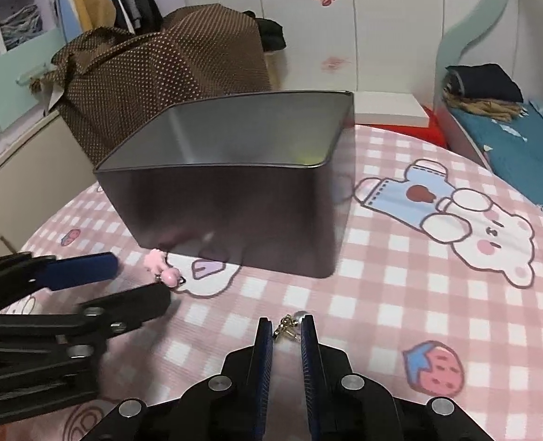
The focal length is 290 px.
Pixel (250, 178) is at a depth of 0.119 m.
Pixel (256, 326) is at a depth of 0.137 m.
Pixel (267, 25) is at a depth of 0.984 m.
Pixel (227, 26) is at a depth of 0.732 m.
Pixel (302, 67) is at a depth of 1.245 m.
